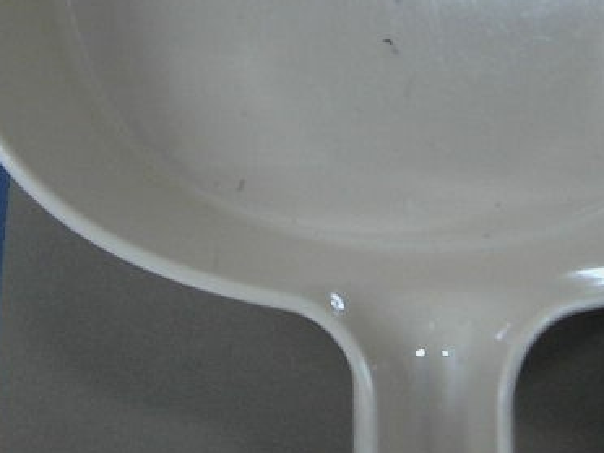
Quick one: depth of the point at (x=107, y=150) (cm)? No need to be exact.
approximately 20 centimeters
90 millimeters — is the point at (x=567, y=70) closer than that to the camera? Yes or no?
no
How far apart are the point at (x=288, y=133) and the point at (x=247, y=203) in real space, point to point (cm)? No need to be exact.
approximately 2 centimeters
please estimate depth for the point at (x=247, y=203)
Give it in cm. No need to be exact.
approximately 20 centimeters
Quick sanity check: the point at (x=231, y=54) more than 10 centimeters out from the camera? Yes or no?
yes
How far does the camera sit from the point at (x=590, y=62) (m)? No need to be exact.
approximately 0.20 meters
